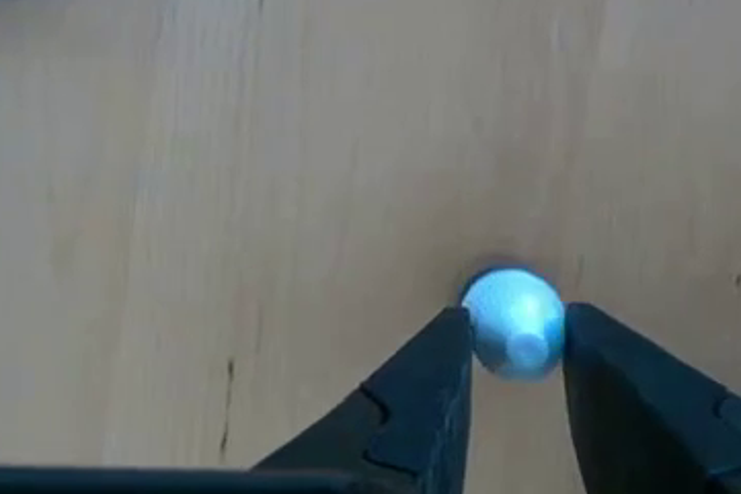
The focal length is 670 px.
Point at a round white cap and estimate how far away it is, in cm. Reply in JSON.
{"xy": [514, 320], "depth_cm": 10.2}
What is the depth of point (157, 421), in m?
0.15
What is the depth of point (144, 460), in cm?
14.6
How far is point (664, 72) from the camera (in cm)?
13.6
